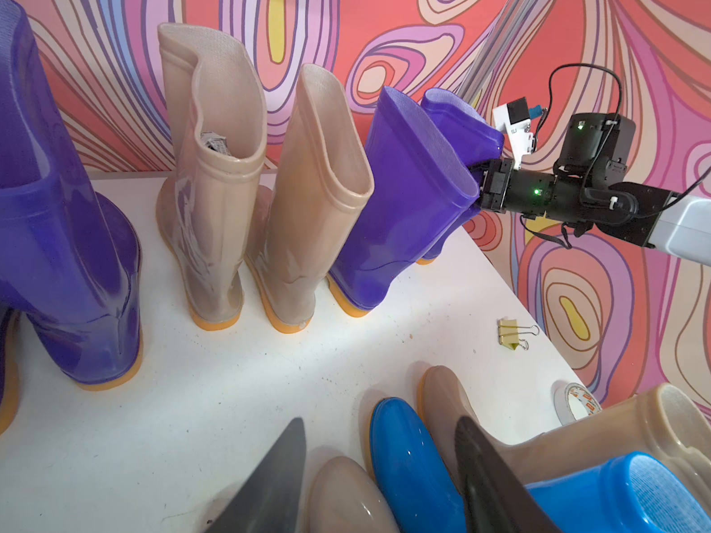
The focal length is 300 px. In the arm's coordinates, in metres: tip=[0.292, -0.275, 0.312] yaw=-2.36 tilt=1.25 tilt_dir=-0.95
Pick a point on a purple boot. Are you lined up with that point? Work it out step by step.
Purple boot: pixel (42, 240)
Where the gripper would land if lowered straight down: (253, 521)
Gap right in the image ≈ -0.146 m
Gap up in the image ≈ 0.076 m
Image right, in the arm's axes = (cos(yaw), sin(yaw)) = (cos(-2.36), sin(-2.36)) = (-0.710, -0.704)
Image up, in the arm's axes = (-sin(yaw), cos(yaw)) = (0.704, -0.710)
Move = gap right × image right + gap up × image up = -0.146 × (-0.710, -0.704) + 0.076 × (0.704, -0.710) = (0.157, 0.049) m
New position = tip + move = (0.292, -0.275) + (0.157, 0.049) = (0.449, -0.226) m
Distance to move = √(0.157² + 0.049²) = 0.164 m
Lined up (within 0.02 m)? 0.164 ≥ 0.02, so no
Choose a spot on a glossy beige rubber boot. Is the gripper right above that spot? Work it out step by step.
Glossy beige rubber boot: pixel (209, 182)
Where the gripper would land if lowered straight down: (253, 521)
Gap right in the image ≈ -0.097 m
Gap up in the image ≈ 0.141 m
Image right, in the arm's axes = (cos(yaw), sin(yaw)) = (cos(-2.36), sin(-2.36)) = (-0.710, -0.704)
Image up, in the arm's axes = (-sin(yaw), cos(yaw)) = (0.704, -0.710)
Move = gap right × image right + gap up × image up = -0.097 × (-0.710, -0.704) + 0.141 × (0.704, -0.710) = (0.168, -0.032) m
New position = tip + move = (0.292, -0.275) + (0.168, -0.032) = (0.460, -0.307) m
Distance to move = √(0.168² + (-0.032)²) = 0.171 m
Lined up (within 0.02 m)? 0.171 ≥ 0.02, so no
